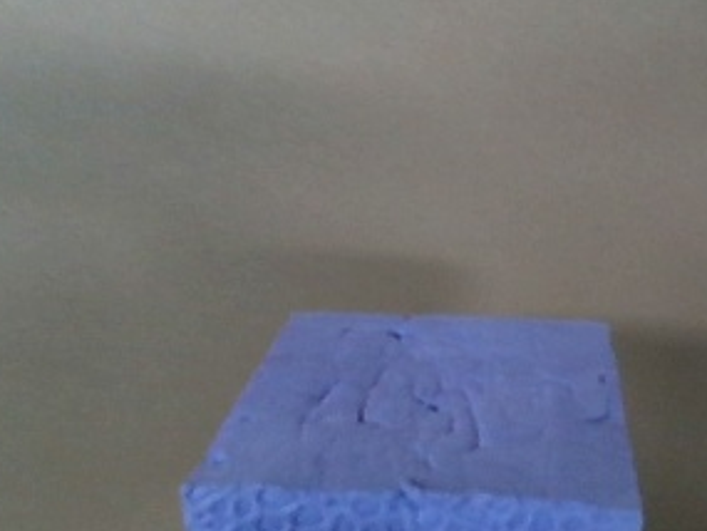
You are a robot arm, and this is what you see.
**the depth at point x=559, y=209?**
From where the picture was taken, point x=559, y=209 is about 10.2 in away.

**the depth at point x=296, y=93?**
From where the picture was taken, point x=296, y=93 is about 10.5 in away.

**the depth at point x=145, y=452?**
From where the picture was taken, point x=145, y=452 is about 11.9 in away.

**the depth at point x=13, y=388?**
From where the picture was taken, point x=13, y=388 is about 12.0 in away.

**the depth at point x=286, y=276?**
From where the picture was taken, point x=286, y=276 is about 11.0 in away.

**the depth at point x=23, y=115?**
From where the picture was taken, point x=23, y=115 is about 11.2 in away.

